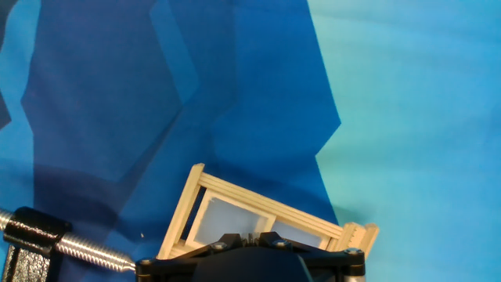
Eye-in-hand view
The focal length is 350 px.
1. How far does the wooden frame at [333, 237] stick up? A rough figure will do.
Approximately 2 cm.
